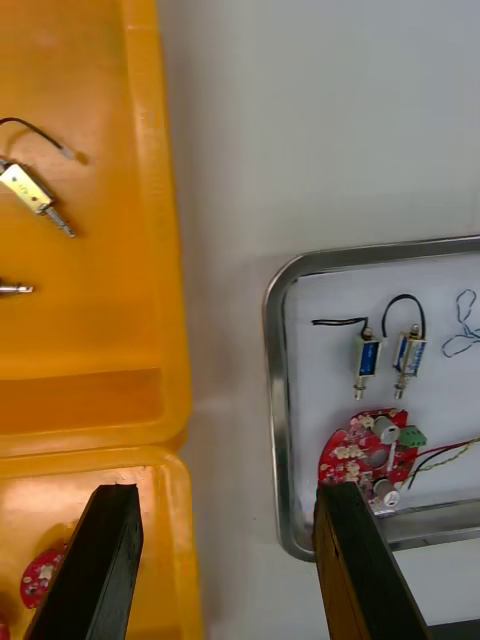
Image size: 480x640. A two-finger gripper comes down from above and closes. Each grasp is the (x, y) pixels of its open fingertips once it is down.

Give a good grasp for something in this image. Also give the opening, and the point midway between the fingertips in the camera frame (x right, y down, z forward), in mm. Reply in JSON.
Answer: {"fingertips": [[336, 365], [381, 366]], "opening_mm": 36, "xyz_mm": [98, 42, 299]}

